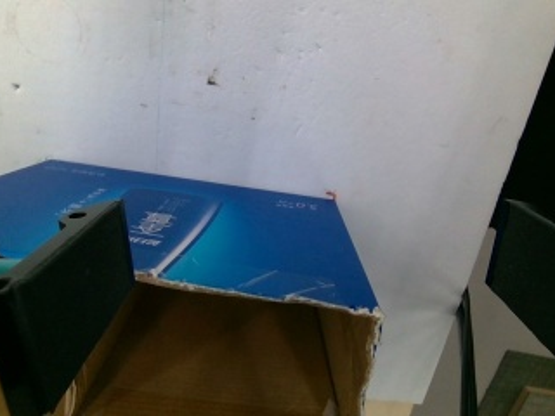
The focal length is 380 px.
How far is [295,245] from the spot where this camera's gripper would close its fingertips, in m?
0.113

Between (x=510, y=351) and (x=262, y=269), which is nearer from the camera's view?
(x=262, y=269)

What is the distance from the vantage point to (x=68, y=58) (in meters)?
0.288

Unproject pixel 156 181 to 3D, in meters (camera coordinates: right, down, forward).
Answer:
(-0.096, -0.022, 0.301)

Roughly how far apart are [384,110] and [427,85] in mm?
38

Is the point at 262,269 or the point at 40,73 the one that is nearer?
the point at 262,269

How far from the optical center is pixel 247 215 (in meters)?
0.259

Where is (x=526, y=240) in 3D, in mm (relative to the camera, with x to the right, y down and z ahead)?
(57, 7, 86)

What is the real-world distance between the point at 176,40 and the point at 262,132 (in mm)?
95

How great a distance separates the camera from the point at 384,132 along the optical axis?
30.9 cm

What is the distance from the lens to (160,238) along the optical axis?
206 millimetres

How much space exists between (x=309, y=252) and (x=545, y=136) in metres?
0.300

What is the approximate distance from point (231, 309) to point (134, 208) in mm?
125

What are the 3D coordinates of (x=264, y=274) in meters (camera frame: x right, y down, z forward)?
(-0.007, 0.033, 0.186)

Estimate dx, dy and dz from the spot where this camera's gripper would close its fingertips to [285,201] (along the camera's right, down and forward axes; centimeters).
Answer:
(-0.3, -1.2, 18.6)

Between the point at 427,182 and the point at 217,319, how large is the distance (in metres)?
0.210

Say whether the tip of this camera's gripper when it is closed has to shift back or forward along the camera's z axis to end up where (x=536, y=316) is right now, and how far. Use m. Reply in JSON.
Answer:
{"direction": "back", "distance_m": 0.030}

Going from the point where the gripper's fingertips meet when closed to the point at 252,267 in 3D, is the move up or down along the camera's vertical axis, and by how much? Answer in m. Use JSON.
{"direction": "down", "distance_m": 0.023}

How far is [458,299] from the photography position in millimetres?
363

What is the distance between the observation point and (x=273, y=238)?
230mm

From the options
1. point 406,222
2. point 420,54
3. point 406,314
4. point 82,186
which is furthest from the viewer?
point 406,314

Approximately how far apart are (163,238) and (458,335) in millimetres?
318

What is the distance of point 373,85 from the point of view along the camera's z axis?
297 mm

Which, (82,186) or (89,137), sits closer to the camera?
(82,186)

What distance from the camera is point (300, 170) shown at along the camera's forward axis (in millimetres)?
319

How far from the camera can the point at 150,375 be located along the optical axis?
0.237m

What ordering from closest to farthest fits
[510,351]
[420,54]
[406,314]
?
[420,54] < [406,314] < [510,351]
